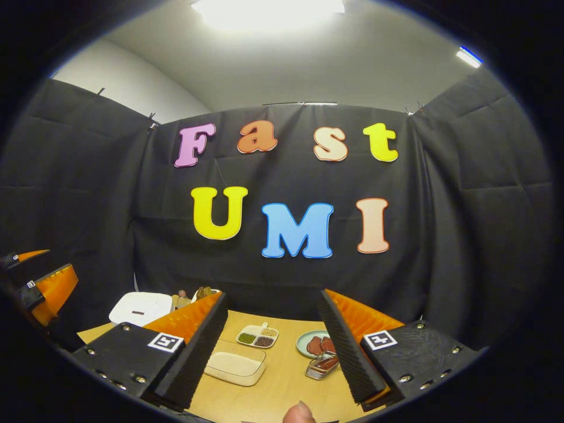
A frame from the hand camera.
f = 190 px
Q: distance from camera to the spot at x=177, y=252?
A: about 95 cm
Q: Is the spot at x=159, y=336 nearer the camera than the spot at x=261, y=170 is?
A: yes
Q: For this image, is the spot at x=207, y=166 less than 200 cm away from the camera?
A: yes
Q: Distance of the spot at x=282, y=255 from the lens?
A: about 91 cm
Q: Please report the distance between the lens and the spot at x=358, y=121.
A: about 99 cm
